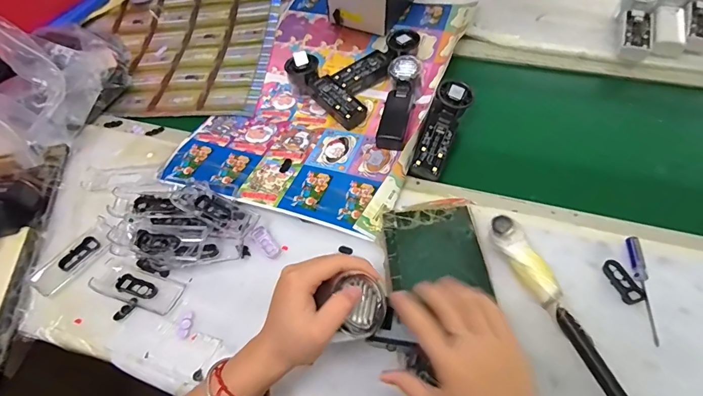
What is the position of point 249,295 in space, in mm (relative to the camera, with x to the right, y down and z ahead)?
(-122, 116, 474)

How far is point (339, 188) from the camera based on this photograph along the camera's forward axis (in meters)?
0.552

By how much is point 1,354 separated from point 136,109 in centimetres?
43.1

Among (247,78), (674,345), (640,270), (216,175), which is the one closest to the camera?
(674,345)

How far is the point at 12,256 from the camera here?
20.01 inches

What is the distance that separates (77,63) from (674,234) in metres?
0.873

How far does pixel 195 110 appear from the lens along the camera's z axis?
2.266 feet

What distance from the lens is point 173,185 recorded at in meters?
0.561

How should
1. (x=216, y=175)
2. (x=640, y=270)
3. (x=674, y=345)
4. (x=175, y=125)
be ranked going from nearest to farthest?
(x=674, y=345) → (x=640, y=270) → (x=216, y=175) → (x=175, y=125)

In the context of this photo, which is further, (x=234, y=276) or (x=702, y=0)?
(x=702, y=0)

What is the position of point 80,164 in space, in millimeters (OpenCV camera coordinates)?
(-409, -50, 602)

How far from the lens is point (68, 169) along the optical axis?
0.604 meters

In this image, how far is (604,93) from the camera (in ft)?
2.274

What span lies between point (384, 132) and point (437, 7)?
39.1 centimetres

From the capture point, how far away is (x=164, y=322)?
45.4 centimetres

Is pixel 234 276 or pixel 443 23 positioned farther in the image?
pixel 443 23

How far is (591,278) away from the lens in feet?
1.500

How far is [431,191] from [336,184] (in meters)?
0.133

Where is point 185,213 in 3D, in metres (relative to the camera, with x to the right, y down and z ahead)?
(-0.212, 0.020, 0.511)

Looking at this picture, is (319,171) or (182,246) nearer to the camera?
(182,246)

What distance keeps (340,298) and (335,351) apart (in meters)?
0.140

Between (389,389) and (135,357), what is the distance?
278 millimetres

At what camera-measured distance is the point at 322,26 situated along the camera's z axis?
81.5 centimetres
